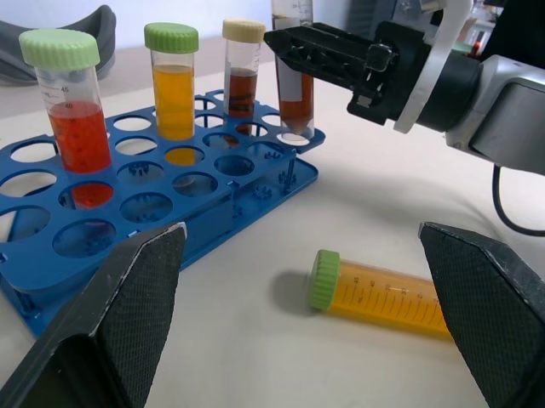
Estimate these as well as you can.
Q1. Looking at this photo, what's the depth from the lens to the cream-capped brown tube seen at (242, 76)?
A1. 276 millimetres

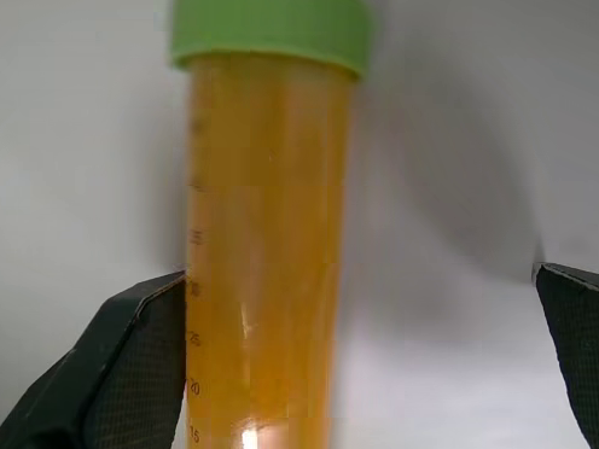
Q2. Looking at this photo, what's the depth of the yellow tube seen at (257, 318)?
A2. 78 millimetres

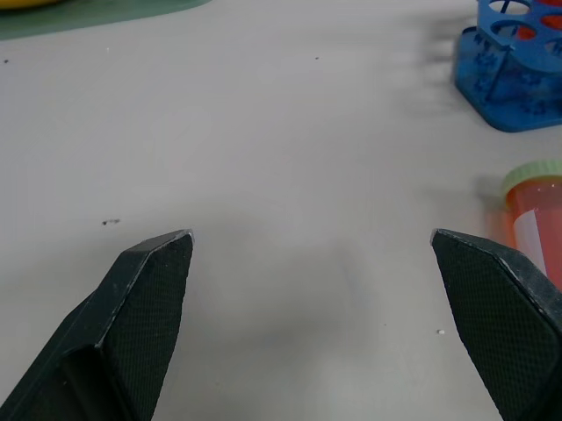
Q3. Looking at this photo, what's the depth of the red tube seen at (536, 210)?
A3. 159 millimetres

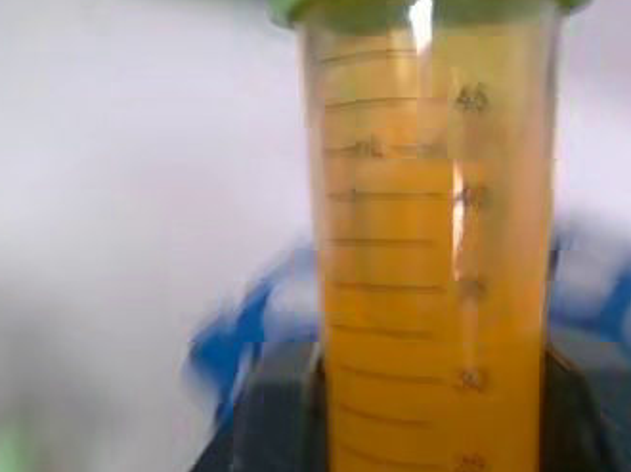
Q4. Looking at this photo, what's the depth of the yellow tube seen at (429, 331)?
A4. 74 millimetres

